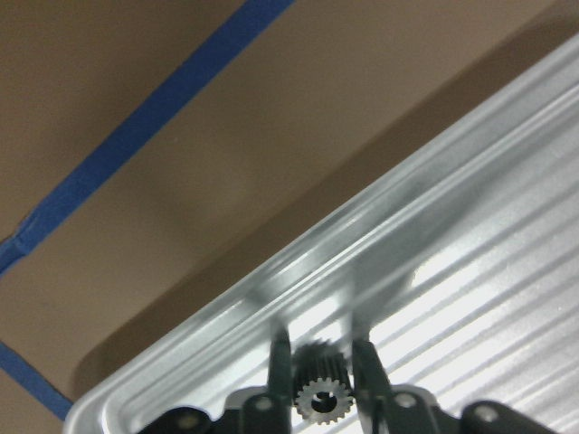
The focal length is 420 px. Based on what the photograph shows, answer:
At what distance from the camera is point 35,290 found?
0.518 feet

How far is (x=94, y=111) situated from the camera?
142mm

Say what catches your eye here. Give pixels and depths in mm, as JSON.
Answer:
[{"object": "ribbed metal tray", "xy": [470, 272], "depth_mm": 151}]

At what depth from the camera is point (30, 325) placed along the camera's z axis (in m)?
0.161

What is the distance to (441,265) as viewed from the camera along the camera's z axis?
150 millimetres

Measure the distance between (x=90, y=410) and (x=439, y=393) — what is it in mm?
134

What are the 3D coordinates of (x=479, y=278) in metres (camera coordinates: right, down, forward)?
(0.068, 0.022, 0.151)

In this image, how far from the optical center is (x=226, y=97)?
140mm

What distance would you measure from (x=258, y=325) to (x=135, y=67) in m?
0.099

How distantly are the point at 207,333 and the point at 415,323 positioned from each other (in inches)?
3.05

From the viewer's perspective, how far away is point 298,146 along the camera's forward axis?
14.3 cm

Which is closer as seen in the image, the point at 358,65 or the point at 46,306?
the point at 358,65

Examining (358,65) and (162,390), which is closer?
(358,65)

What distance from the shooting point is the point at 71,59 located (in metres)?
0.138

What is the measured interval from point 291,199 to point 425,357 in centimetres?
7.9

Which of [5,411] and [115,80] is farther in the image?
[5,411]

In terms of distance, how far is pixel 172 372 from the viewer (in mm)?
162

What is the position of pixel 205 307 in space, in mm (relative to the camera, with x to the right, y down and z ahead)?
(-31, 33, 155)
